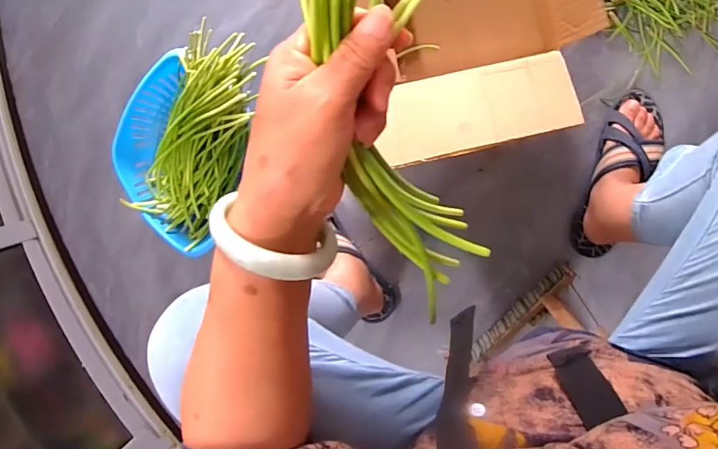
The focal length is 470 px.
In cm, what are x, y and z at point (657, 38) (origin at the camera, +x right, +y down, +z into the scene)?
(45.1, -27.8, 56.3)

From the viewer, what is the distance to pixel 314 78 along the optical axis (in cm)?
22.3

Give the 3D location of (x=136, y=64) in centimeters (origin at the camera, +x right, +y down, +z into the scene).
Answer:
(-46.0, -28.0, 81.3)

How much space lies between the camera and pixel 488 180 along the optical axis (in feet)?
2.320

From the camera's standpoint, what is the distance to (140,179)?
0.785 m

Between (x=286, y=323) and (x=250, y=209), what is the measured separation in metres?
0.071

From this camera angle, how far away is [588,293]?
70.3 centimetres

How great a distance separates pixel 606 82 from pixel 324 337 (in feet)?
1.837

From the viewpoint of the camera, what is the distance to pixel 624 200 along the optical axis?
0.533 m

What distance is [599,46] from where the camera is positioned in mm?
601

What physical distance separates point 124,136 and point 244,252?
2.112 feet

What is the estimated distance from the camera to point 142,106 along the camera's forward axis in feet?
2.473

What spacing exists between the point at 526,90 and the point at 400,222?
0.351 m

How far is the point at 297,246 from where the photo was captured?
0.263 m

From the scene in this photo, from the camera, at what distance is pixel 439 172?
2.384 feet

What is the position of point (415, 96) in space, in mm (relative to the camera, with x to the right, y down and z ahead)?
(76, -175, 622)
